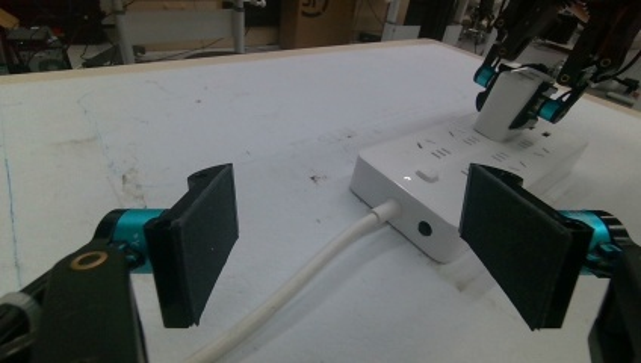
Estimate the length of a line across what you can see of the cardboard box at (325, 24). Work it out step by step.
Real size ≈ 57.0 cm
Opposite edges: (281, 24), (351, 24)
Apparent size = 351 - 281 = 70 px
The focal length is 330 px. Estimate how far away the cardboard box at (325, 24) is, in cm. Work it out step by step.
Depth = focal length · real size / apparent size = 330 · 57.0 / 70 = 268.7 cm
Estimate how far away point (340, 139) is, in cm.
29.3
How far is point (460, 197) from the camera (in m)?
0.20
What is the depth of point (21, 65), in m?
1.20
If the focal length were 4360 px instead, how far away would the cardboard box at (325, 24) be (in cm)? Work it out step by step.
Depth = focal length · real size / apparent size = 4360 · 57.0 / 70 = 3550.3 cm
